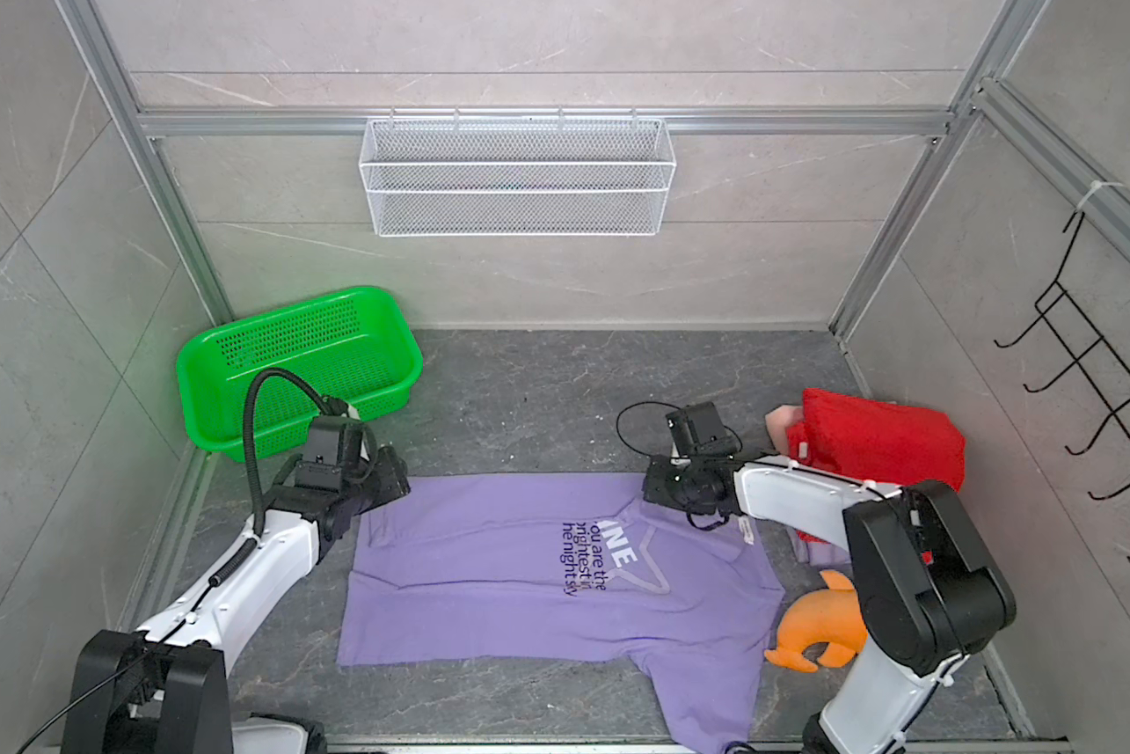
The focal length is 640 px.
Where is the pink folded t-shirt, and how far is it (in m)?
(778, 420), 1.073 m
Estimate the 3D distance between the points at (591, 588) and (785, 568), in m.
0.284
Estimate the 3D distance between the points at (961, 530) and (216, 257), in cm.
112.9
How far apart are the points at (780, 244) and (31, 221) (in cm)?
110.1
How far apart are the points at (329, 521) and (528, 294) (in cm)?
68.2
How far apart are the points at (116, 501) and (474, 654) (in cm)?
55.7
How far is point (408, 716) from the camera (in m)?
0.805
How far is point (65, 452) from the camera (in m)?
0.823
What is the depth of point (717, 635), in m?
0.864
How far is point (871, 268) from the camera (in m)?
1.138
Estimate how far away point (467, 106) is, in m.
0.927
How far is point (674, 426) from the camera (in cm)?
81.6
